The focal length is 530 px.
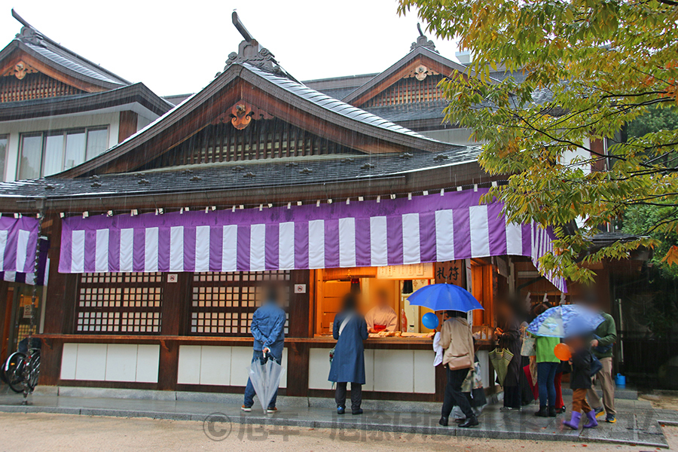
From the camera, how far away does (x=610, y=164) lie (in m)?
15.5

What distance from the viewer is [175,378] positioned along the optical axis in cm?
1130

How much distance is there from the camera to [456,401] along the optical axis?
8.29 meters

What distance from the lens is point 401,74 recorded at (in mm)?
18016

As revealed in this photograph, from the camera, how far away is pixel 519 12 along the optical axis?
5.55 m

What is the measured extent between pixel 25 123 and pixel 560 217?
53.1 ft

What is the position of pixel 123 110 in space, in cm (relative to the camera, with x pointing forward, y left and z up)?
(1563, 642, 344)

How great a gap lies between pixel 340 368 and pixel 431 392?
1.80 meters

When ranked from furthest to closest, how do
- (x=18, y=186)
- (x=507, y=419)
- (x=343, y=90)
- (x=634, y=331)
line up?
(x=343, y=90)
(x=634, y=331)
(x=18, y=186)
(x=507, y=419)

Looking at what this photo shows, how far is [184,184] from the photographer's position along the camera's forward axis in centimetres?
1124

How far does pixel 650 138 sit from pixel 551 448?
171 inches

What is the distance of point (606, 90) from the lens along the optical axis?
6461mm

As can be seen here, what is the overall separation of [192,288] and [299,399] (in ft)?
11.5

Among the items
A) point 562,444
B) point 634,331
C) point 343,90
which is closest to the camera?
point 562,444

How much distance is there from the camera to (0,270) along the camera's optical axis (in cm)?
1137

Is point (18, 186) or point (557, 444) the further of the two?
point (18, 186)

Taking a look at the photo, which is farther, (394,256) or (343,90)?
(343,90)

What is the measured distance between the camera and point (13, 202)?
11180 mm

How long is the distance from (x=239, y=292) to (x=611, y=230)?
12.0 meters

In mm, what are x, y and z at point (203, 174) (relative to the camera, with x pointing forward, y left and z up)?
(12117, 3119, 1190)

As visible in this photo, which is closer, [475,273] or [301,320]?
[301,320]

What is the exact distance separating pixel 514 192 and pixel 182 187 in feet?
22.4

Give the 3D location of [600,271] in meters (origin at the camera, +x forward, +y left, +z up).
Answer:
(14.45, -7.18, -1.25)
